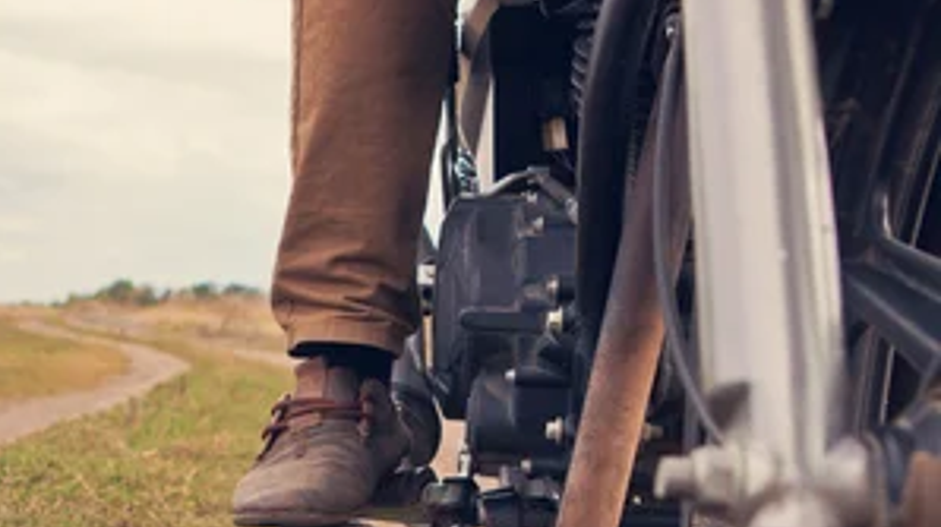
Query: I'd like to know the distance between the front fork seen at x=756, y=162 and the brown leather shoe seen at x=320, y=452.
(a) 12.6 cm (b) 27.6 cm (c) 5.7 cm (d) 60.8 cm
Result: d
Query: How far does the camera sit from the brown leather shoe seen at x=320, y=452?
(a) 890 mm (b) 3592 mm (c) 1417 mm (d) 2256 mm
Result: c
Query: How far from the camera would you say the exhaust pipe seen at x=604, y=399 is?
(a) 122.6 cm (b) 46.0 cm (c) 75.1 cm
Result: a
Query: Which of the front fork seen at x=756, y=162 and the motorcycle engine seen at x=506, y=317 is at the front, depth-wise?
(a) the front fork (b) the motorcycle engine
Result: a
